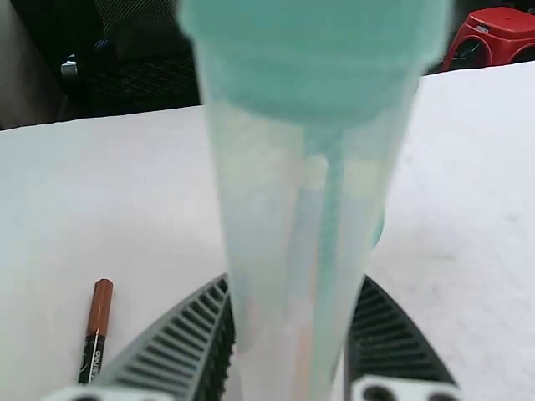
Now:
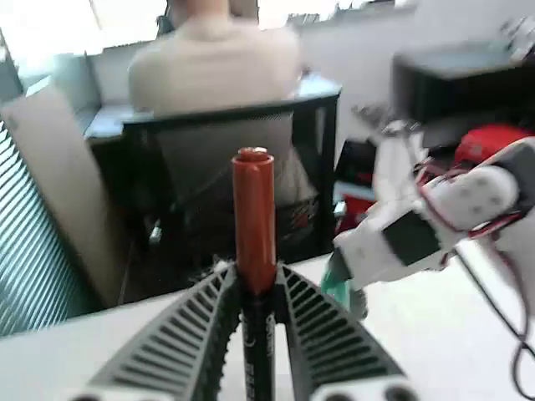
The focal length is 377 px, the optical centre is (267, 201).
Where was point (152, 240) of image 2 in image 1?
[66, 77]
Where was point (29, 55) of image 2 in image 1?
out of view
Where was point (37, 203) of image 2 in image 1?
out of view
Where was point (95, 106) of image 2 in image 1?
out of view
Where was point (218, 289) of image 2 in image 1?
on the gripper
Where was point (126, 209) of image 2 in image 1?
[54, 57]
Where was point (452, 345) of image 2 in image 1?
[504, 222]
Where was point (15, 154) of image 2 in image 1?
out of view
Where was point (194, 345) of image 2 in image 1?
on the gripper
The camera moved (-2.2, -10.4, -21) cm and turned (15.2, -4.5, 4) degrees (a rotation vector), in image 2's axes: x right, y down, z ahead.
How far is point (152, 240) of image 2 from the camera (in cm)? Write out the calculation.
Match in image 1: (66, 77)
Lens distortion: small
Corrected for the turn = (66, 77) rotated by (-15.2, 4.5, -4) degrees = (106, 196)
Disparity in x = 106 − 152 = -46 px
Pixels from centre = 106 − 267 = -161 px
Depth = (focal length × move right − pixels from centre × move ahead) / disparity = (377 × (-2.2) − (-161) × (-21)) / (-46) = (-829.4 − 3381) / (-46) = -4210.4 / (-46) = 91.5 cm
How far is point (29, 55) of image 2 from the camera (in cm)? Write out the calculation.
Match in image 1: out of view, so can't triangulate
Depth by eye ≈ 138.8 cm
